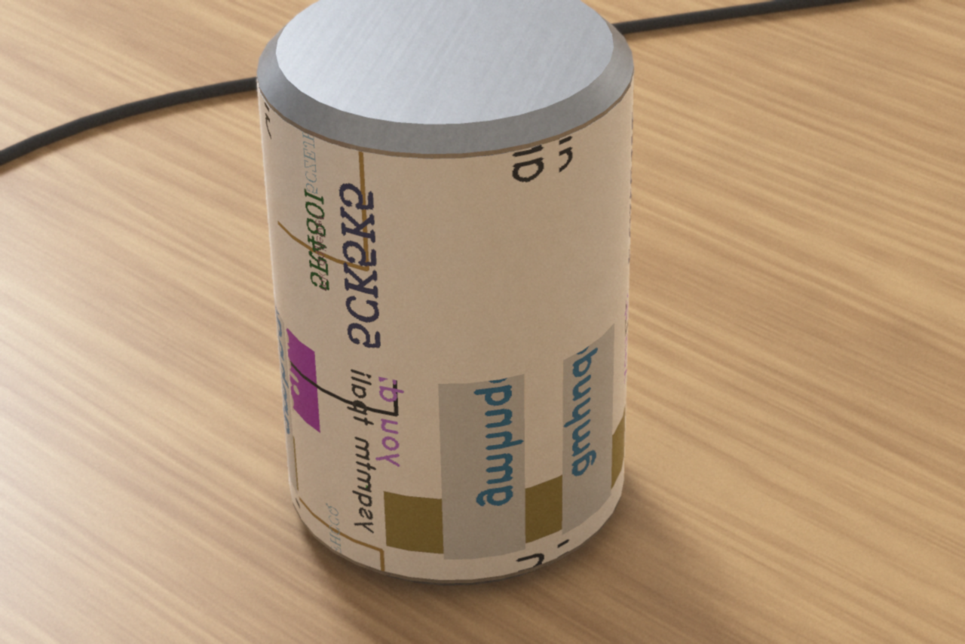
In this image, the depth of the can at <451, 277> is roughly 42.0 cm.
In camera coordinates, the surface at <404, 246> has a depth of 41.7 cm.
The surface at <321, 332> has a depth from the camera of 43.8 cm.
The scene depth at the surface at <801, 582> is 46.6 cm.
Comparing how far the surface at <378, 296> and the surface at <896, 491> are from the camera, the farther is the surface at <896, 491>.
The estimated depth of the surface at <381, 328> from the camera is 42.9 cm.
